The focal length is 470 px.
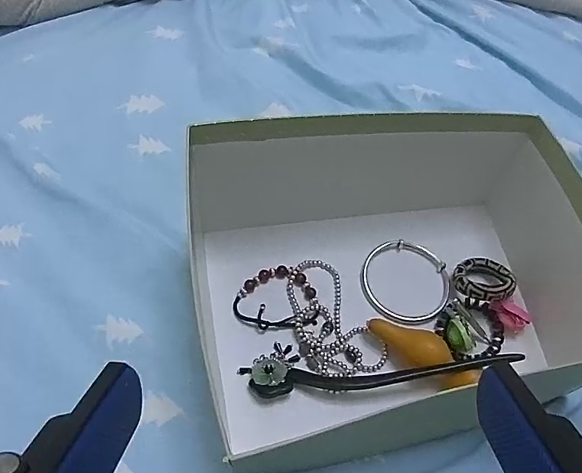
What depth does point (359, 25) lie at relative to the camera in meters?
0.529

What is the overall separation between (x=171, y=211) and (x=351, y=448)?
0.733 feet

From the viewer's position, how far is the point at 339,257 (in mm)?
347

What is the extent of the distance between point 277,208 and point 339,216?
0.054 m

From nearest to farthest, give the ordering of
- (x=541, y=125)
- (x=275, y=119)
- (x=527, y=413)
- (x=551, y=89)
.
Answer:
(x=527, y=413)
(x=275, y=119)
(x=541, y=125)
(x=551, y=89)

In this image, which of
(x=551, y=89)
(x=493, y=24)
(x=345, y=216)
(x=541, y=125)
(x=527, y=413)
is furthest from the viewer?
(x=493, y=24)

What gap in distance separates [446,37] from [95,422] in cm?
58.8

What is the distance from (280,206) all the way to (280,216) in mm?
13

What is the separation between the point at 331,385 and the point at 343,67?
331mm

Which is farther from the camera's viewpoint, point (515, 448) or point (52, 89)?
point (52, 89)

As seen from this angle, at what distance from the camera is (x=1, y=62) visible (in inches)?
18.25

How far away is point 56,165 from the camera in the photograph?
37.6cm

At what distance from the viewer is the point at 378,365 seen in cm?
30.2

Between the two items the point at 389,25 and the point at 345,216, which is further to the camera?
the point at 389,25

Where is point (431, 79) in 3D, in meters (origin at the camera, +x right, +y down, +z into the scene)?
(0.152, -0.170, 0.478)

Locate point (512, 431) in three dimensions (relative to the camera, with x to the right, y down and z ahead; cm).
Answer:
(4.7, 4.2, 8.7)

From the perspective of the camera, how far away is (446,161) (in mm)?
325

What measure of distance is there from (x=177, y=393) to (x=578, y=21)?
0.826m

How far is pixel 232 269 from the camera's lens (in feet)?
1.094

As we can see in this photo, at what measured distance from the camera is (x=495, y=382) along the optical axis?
9.7 centimetres

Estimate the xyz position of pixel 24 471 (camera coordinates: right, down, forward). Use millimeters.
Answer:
(-47, 41, 66)

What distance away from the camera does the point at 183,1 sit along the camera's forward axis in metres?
0.549

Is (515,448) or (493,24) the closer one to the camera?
(515,448)
